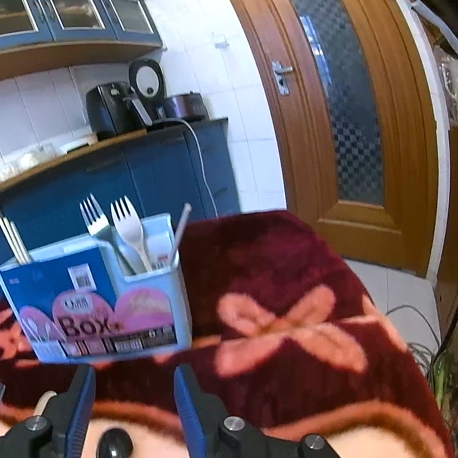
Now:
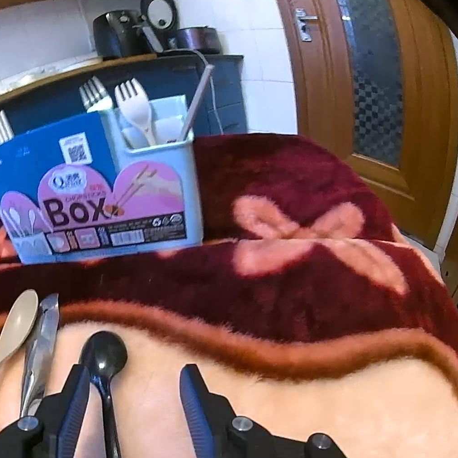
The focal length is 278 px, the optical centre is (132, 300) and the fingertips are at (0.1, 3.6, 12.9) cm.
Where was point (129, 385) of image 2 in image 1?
out of view
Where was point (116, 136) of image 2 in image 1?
[114, 266]
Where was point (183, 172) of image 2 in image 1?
[171, 294]
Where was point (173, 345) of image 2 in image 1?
[167, 436]
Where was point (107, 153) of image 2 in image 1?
[108, 282]
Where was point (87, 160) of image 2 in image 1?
[92, 286]
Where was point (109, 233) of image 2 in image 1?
[113, 342]
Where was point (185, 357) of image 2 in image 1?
[176, 446]
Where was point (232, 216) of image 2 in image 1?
[217, 314]
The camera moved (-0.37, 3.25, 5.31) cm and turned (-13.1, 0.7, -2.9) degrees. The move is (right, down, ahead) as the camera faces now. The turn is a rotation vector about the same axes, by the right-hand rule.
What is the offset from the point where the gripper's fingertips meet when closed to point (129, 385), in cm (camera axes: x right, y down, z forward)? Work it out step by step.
Same point in image 1: out of view, so can't triangulate
Depth by eye ≈ 14.4 cm
Right of the camera = (x - centre x) × depth / focal length = (129 - 132) × 14.4 / 278 = -0.2 cm
Down from the camera = (y - centre y) × depth / focal length = (385 - 300) × 14.4 / 278 = 4.4 cm
From the fingertips = (right, down, depth) - fingertips = (-0.2, 4.4, 14.4) - (0.1, 3.6, 12.9) = (-0.3, 0.8, 1.5) cm
Would closing now pinch that exact spot? maybe
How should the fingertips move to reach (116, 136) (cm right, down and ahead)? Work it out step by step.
Same point in image 1: (114, 266)
Lens distortion: too large to triangulate
Depth by eye ≈ 16.6 cm
Right of the camera ≈ -1.1 cm
Down from the camera ≈ -11.3 cm
From the fingertips = (right, down, depth) - fingertips = (-1.1, -11.3, 16.6) - (0.1, 3.6, 12.9) = (-1.2, -14.9, 3.7) cm
Would closing now pinch that exact spot? no
